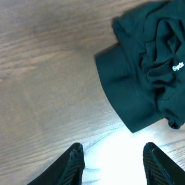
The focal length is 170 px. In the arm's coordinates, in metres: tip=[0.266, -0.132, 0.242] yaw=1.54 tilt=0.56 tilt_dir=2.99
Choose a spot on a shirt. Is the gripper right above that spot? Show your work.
Shirt: pixel (181, 65)
Going straight down, the gripper lands at: (104, 120)
Error right in the image: about 0.146 m
Error up in the image: about 0.107 m
Image right, in the arm's axes = (cos(yaw), sin(yaw)) = (cos(1.54), sin(1.54)) = (0.031, 1.000)
Image up, in the arm's axes = (-sin(yaw), cos(yaw)) = (-1.000, 0.031)
Move = error right * image right + error up * image up = 0.146 * (0.031, 1.000) + 0.107 * (-1.000, 0.031) = (-0.102, 0.149) m
Goal = tip + move = (0.266, -0.132) + (-0.102, 0.149) = (0.164, 0.017) m
Length of the move = sqrt((-0.102)^2 + 0.149^2) = 0.181 m
Lined up (within 0.02 m)? 0.181 >= 0.02, so no
